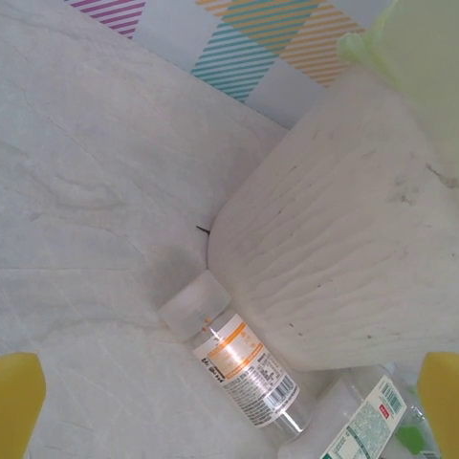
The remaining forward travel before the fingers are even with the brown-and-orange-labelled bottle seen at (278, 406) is 14 centimetres.
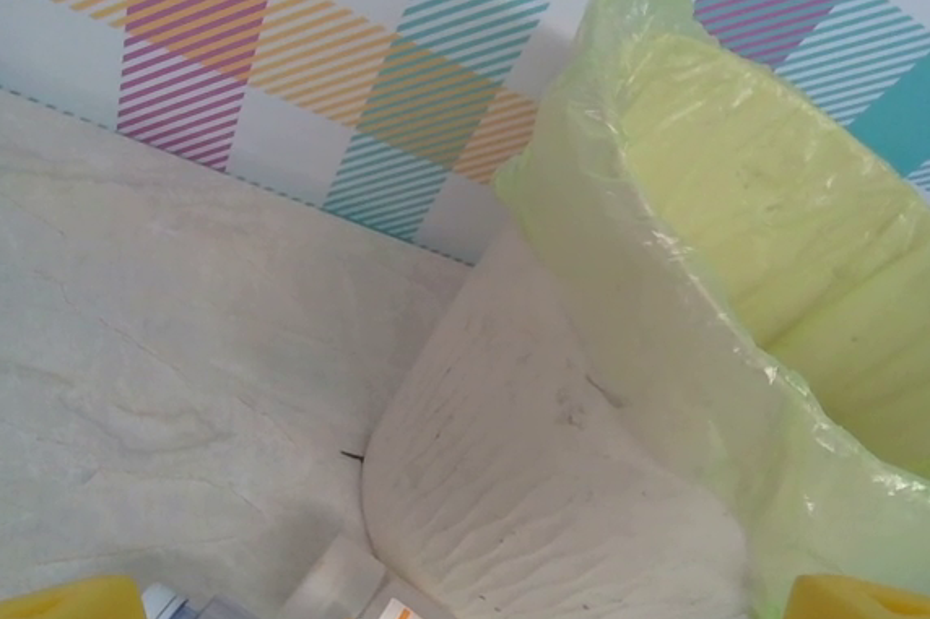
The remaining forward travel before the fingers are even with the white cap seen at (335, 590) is 19 centimetres.
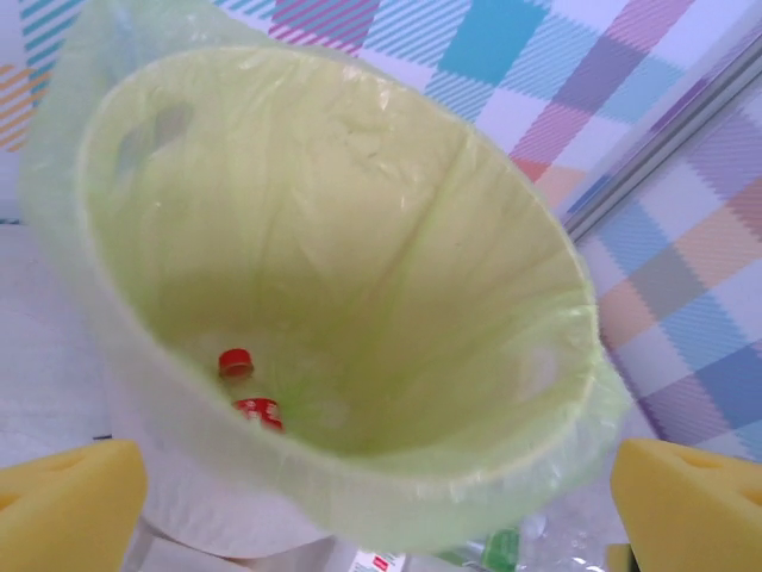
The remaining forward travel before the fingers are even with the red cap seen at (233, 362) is 25 centimetres.
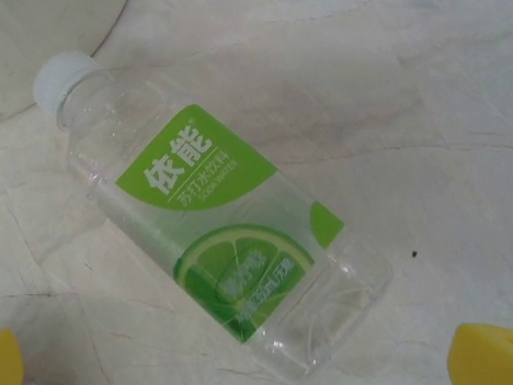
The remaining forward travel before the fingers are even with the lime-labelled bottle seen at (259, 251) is 5 centimetres.
